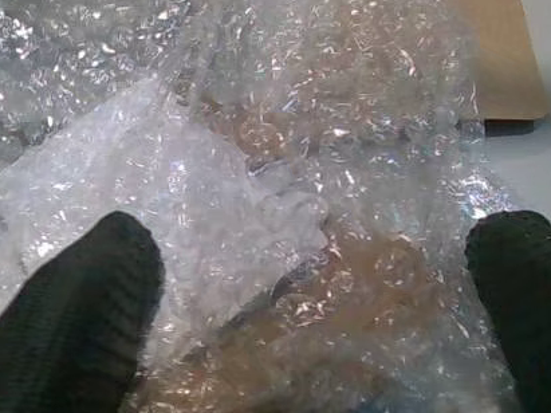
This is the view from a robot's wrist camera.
Question: How far into the scene is the spot at (485, 3), counting from the camera? Reply in plain English.
Answer: Approximately 16.8cm.

Question: Depth to the spot at (406, 44), please. Reply in plain English.
Answer: Close to 13.2cm.

Question: What distance separates the spot at (515, 86) from the camera? Reply in plain English.
Answer: 14.1cm from the camera.

Question: Depth reading at the spot at (144, 154)? Reply in plain English.
Answer: The camera is 11.5cm from the spot at (144, 154).

